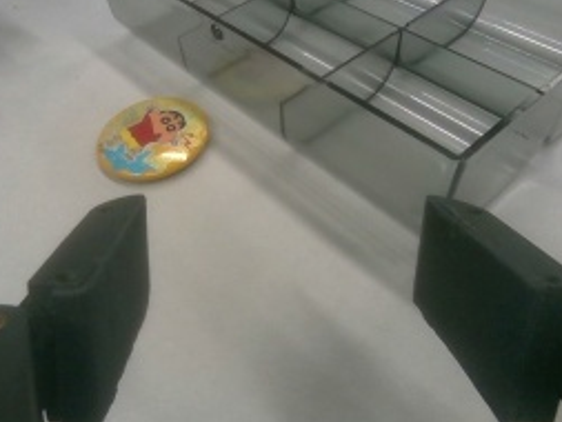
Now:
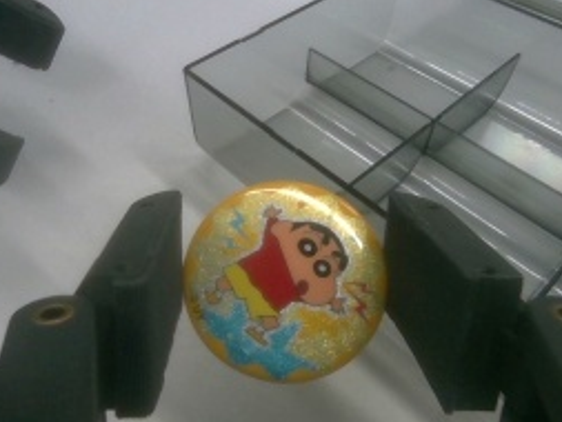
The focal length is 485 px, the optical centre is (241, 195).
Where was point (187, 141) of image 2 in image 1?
[117, 23]
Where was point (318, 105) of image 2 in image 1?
out of view
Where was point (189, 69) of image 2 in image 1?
out of view
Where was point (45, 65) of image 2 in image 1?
out of view
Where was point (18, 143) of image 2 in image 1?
out of view
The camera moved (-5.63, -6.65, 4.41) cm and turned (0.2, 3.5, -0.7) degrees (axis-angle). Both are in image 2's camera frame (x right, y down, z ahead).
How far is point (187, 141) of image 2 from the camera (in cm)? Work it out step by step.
Match in image 1: (117, 23)
Lens distortion: small
Without the rotation = (117, 23) rotated by (-0.2, -3.5, 0.7) degrees = (87, 20)
Disparity in y = 20 - 141 = -121 px
Pixels from centre = 20 - 195 = -175 px
Depth = (focal length * move down - pixels from centre * move ahead) / disparity = (485 * (-6.65) - (-175) * 4.41) / (-121) = (-3225.25 - (-771.75)) / (-121) = -2453.5 / (-121) = 20.3 cm
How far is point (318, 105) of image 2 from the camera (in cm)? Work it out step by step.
Match in image 1: out of view, so can't triangulate
Depth: about 20.9 cm
